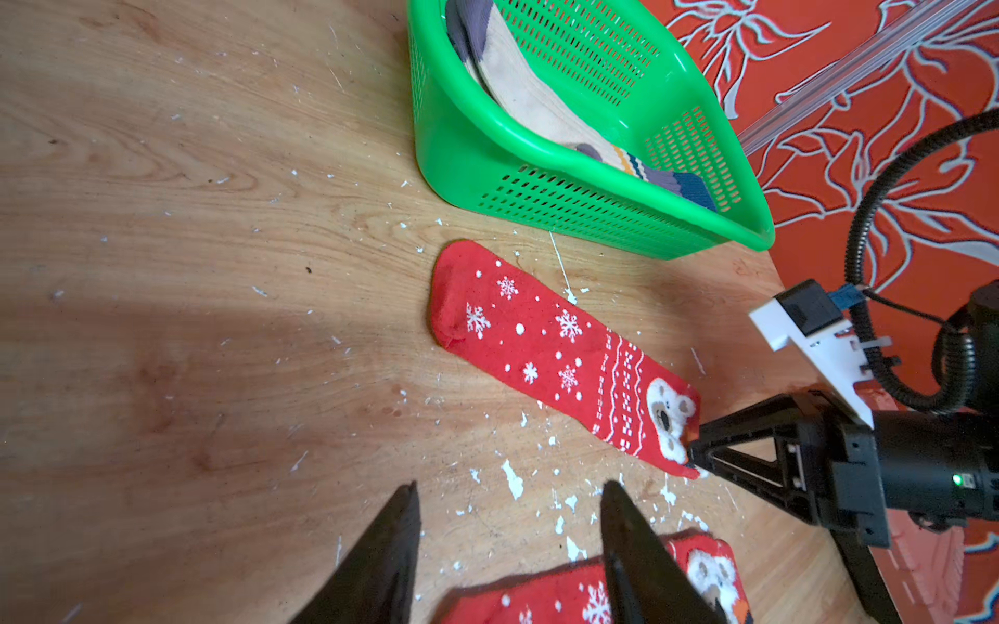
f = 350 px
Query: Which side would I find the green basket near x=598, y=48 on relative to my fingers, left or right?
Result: The green basket near x=598, y=48? right.
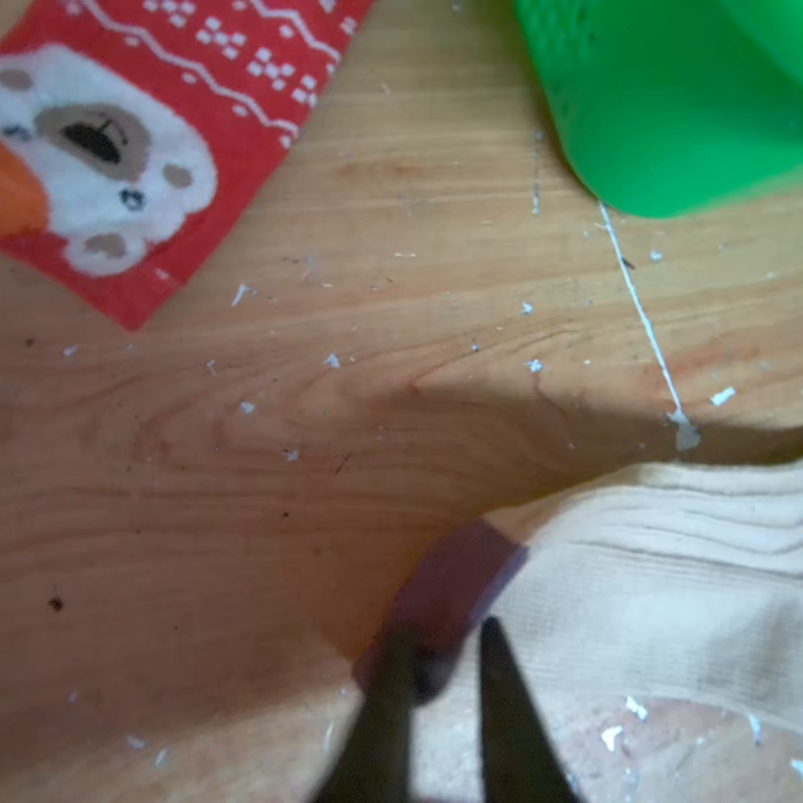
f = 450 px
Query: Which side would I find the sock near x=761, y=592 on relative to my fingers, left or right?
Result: The sock near x=761, y=592? right.
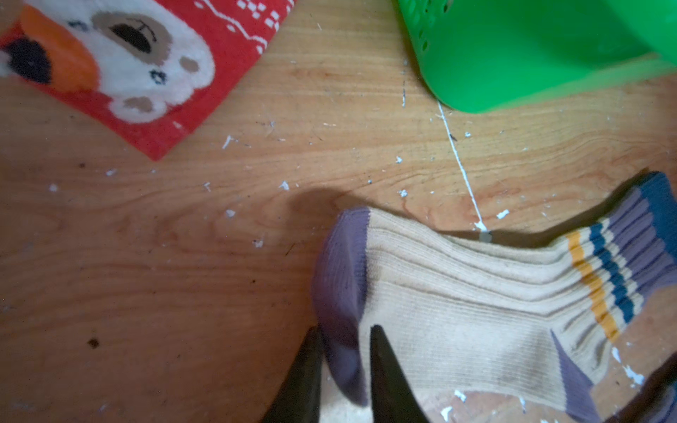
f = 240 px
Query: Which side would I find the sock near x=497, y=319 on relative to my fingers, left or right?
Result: The sock near x=497, y=319? right.
